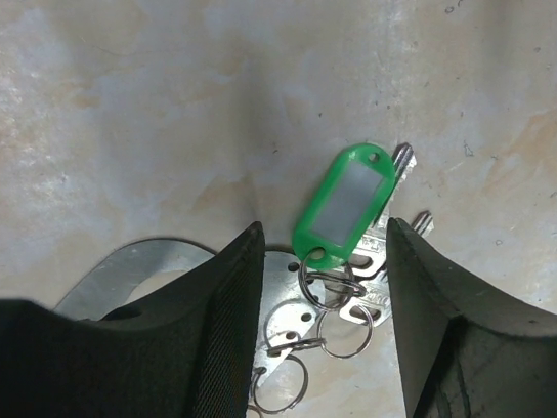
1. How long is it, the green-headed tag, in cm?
Roughly 4.9 cm
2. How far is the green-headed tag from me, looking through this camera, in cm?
Roughly 15.2 cm
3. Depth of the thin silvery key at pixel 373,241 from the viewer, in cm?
Roughly 16.5 cm
